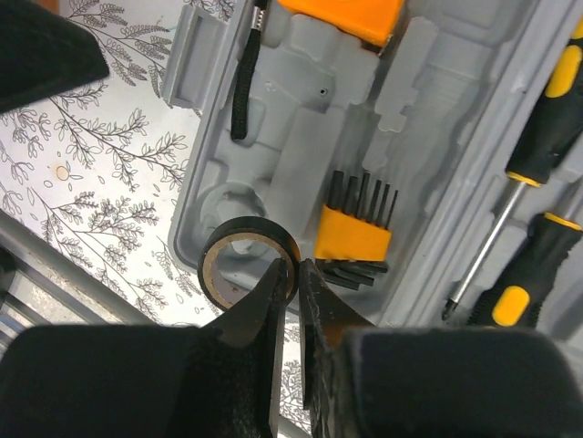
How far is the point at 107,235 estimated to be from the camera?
223mm

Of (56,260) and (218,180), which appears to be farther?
(56,260)

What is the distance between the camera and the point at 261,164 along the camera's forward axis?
0.599 ft

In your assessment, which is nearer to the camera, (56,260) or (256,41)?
(256,41)

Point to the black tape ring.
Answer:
[244,230]

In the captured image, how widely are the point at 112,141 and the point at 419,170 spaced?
0.569 feet

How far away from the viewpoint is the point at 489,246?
0.528 feet

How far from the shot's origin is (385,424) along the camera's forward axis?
2.8 cm

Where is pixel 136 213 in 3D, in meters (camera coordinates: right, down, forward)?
(-0.096, -0.006, 0.216)

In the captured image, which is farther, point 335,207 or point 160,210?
point 160,210

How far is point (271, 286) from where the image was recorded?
4.31 inches

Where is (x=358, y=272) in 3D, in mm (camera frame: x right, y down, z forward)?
(33, 26, 187)

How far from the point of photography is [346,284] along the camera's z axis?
0.613 feet

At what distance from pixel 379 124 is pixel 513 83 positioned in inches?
2.16

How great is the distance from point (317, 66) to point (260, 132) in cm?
4.2

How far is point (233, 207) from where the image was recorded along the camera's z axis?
188 millimetres

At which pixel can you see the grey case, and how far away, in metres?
(301,164), 0.172 metres

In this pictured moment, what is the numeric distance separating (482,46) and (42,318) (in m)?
0.313

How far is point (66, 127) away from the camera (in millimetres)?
213
